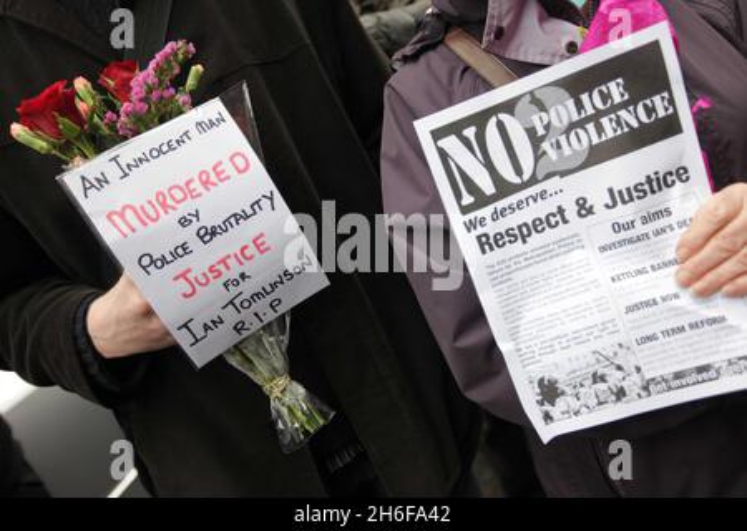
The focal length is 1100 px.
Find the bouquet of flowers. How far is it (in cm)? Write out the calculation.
Pixel: (140, 113)
Endpoints: (100, 77), (316, 428)
Span in the image = sqrt((316 - 100)^2 + (428 - 77)^2) = 412 px
Physical span: about 36.0 cm
Depth = focal length * physical span / span in the image = 1100 * 36.0 / 412 = 96.1 cm
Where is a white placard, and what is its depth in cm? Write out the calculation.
Pixel: (200, 229)
Endpoints: (126, 143), (269, 319)
Span in the image = sqrt((269 - 126)^2 + (319 - 143)^2) = 227 px
Physical span: about 20.4 cm
Depth = focal length * physical span / span in the image = 1100 * 20.4 / 227 = 98.9 cm
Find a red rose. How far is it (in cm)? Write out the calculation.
Pixel: (50, 110)
Endpoints: (20, 121), (73, 100)
Span in the image = sqrt((73 - 20)^2 + (121 - 100)^2) = 57 px
Physical span: about 4.8 cm
Depth = focal length * physical span / span in the image = 1100 * 4.8 / 57 = 92.6 cm
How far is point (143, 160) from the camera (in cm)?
95.8
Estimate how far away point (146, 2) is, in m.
1.05
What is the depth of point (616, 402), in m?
0.93
